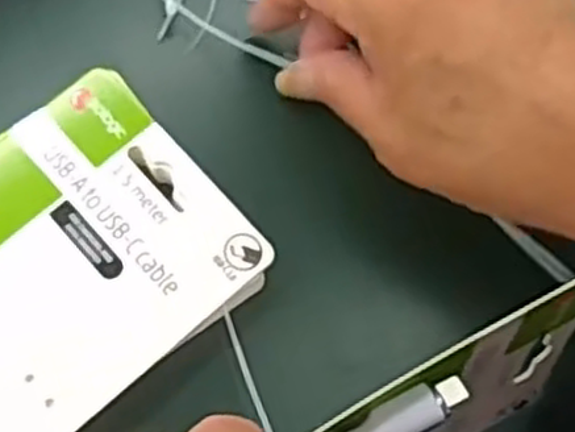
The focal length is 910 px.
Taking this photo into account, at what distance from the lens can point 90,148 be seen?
0.331m

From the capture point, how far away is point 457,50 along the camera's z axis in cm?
28.8

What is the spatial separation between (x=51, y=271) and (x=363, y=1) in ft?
0.454

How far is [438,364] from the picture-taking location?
0.250m

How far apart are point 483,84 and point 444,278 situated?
0.546 feet

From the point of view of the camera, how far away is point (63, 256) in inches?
12.52

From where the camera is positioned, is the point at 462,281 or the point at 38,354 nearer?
the point at 38,354

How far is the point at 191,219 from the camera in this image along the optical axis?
0.330m

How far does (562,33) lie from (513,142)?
0.036 metres

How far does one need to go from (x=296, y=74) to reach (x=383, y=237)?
0.364ft

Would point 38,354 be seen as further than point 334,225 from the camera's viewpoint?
No

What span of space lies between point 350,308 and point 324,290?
0.015 metres

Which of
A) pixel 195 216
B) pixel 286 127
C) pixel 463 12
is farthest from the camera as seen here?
pixel 286 127

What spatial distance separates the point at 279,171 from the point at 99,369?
0.512 ft

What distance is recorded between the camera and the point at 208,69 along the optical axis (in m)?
0.422

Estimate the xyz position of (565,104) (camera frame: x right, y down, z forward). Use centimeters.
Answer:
(8.0, -3.2, 28.6)

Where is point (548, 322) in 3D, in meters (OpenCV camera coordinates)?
(0.073, 0.030, 0.275)

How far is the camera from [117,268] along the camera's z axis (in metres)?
0.320

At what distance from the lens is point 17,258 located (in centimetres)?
31.5

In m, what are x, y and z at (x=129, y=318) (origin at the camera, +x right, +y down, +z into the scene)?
(-0.055, 0.036, 0.316)

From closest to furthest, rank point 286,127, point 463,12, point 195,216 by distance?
point 463,12 → point 195,216 → point 286,127

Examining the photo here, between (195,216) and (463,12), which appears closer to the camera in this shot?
(463,12)

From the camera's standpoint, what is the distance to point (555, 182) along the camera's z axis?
0.948 feet
